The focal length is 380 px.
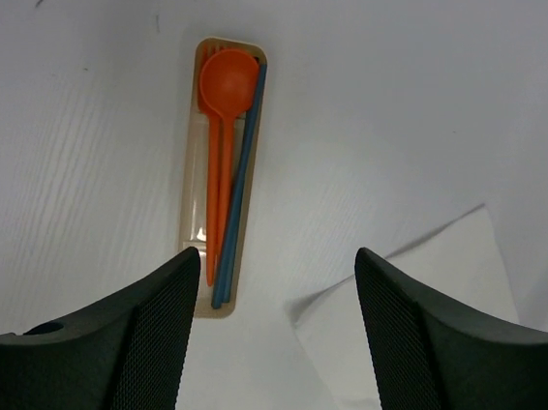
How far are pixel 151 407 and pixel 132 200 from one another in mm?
205

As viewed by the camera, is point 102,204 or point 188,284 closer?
point 188,284

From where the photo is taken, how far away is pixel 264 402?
1.144 feet

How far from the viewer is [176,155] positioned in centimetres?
27.5

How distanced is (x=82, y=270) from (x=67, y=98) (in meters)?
0.124

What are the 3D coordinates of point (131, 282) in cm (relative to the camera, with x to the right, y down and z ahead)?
(-11.1, 6.1, 29.6)

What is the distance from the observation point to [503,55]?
0.962ft

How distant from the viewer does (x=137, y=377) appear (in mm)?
85

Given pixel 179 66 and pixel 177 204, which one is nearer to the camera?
pixel 179 66

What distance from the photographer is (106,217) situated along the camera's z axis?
10.98 inches

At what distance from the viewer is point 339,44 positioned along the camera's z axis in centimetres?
27.2

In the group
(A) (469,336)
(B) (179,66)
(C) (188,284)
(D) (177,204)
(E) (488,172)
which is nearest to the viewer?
(A) (469,336)

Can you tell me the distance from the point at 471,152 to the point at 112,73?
28.0 centimetres

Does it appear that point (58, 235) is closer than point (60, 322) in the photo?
No

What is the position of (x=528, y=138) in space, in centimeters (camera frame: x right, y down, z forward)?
(21.7, -5.7, 31.7)

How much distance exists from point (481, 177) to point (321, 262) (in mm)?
155

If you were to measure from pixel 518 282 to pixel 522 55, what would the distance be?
20.8 centimetres

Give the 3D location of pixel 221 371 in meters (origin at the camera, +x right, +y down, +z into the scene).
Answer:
(-0.046, 0.147, 0.332)

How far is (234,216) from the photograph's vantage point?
279 millimetres

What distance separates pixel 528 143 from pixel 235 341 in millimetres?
303

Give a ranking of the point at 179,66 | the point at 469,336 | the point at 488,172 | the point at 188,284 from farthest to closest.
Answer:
the point at 488,172
the point at 179,66
the point at 188,284
the point at 469,336

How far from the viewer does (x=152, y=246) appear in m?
0.290

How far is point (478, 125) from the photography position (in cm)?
30.6
